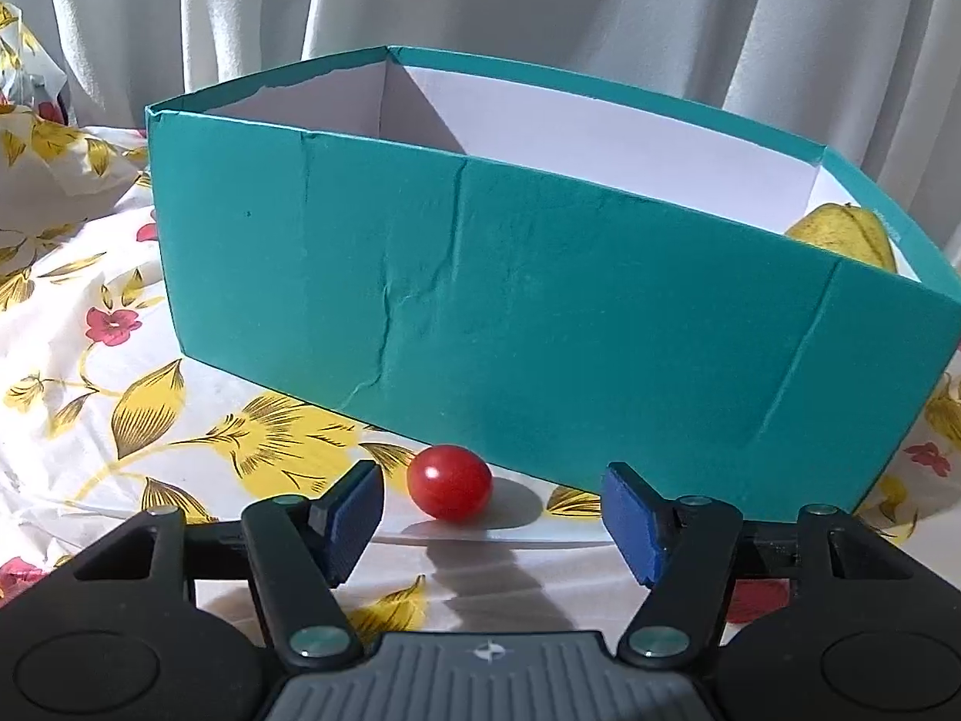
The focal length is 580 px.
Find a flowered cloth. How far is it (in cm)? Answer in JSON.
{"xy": [13, 229], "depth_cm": 28.9}
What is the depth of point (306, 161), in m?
0.157
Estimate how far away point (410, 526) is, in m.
0.177
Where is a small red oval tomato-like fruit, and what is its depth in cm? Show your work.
Location: (450, 479)
Endpoints: (407, 482), (491, 482)
Size in the image = 491 - 407 = 84 px
Real size: about 2.7 cm
Depth = focal length * real size / size in the image = 580 * 2.7 / 84 = 18.6 cm
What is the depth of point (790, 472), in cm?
16.9
